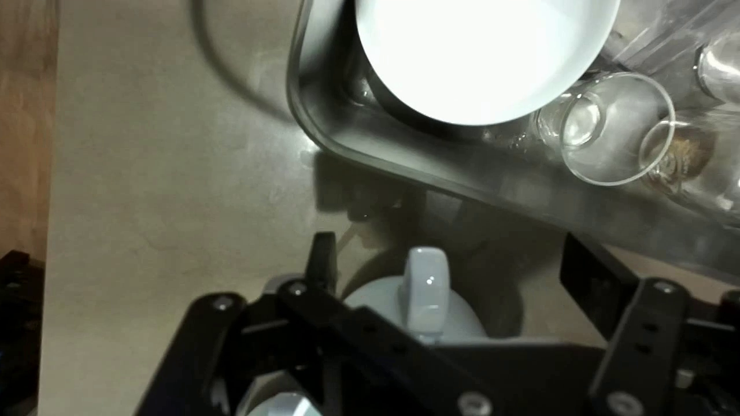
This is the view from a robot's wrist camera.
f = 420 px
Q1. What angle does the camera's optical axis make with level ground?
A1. 69 deg

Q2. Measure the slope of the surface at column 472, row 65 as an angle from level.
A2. 13 deg

